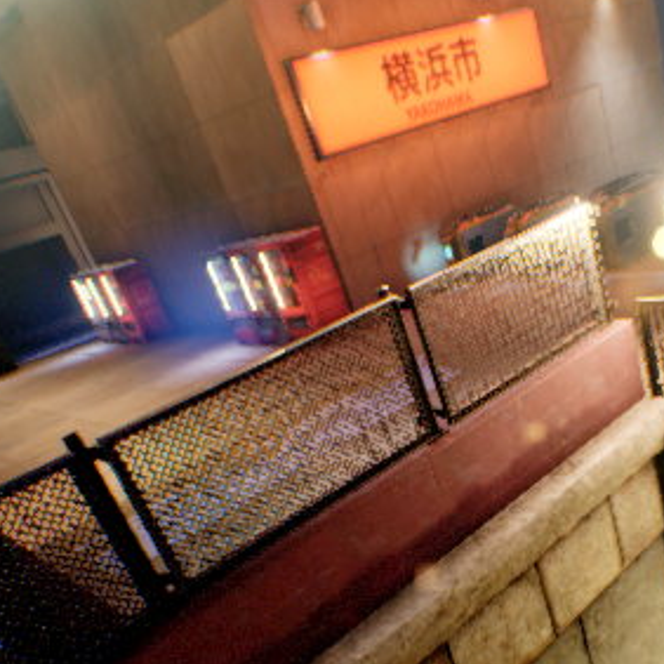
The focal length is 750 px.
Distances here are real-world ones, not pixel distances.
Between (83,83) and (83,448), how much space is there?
17.3m

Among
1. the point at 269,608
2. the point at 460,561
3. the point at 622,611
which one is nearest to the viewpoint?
the point at 269,608

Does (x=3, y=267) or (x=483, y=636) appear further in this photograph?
(x=3, y=267)

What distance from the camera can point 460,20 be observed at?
17.1 meters

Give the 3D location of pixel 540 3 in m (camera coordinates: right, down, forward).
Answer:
(4.91, -7.26, 18.44)

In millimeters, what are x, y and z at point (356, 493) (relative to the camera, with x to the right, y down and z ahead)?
(203, 1262, 5807)

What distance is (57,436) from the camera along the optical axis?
15379 mm

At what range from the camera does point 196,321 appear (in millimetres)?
21434

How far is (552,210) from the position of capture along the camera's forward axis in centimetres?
1508

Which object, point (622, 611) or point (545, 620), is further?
point (622, 611)

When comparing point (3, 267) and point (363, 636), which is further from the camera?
point (3, 267)

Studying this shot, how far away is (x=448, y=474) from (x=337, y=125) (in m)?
10.2

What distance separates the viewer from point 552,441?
22.5 feet

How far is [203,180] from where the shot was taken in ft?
59.0

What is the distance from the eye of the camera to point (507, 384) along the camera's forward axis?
6.63 m

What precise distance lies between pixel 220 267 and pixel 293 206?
267 cm

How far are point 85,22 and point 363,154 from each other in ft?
23.7

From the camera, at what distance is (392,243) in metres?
16.0

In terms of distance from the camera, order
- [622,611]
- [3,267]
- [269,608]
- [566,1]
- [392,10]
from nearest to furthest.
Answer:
[269,608] → [622,611] → [392,10] → [566,1] → [3,267]

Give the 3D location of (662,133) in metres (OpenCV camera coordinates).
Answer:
(9.33, -5.49, 21.28)

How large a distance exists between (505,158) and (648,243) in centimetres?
497

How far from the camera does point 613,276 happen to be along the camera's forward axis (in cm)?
1314

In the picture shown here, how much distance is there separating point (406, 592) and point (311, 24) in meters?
11.4
